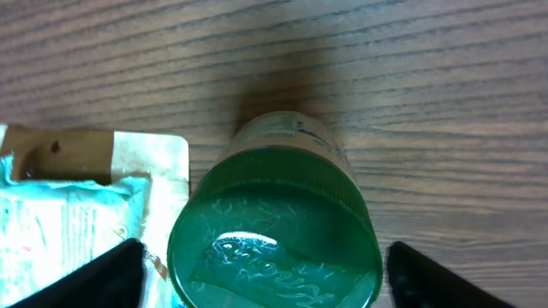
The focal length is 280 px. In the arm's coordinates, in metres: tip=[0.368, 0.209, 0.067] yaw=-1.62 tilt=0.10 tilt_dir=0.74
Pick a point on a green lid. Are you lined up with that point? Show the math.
Green lid: at (272, 247)
Spot straight below the gripper: (271, 254)
Gap right in the picture ≈ 0.002 m
Gap up in the picture ≈ 0.016 m
Picture right, in the arm's axes = (cos(yaw), sin(yaw)) = (cos(-1.62), sin(-1.62)) = (-0.049, -0.999)
Picture up, in the arm's axes = (-sin(yaw), cos(yaw)) = (0.999, -0.049)
Move = gap right · picture right + gap up · picture up = 0.002 · (-0.049, -0.999) + 0.016 · (0.999, -0.049) = (0.016, -0.003) m
Target = tip + move = (0.368, 0.209) + (0.016, -0.003) = (0.384, 0.206) m
Length of the move = √(0.016² + (-0.003)²) = 0.016 m
Lined up (within 0.02 m)? 0.016 < 0.02, so yes
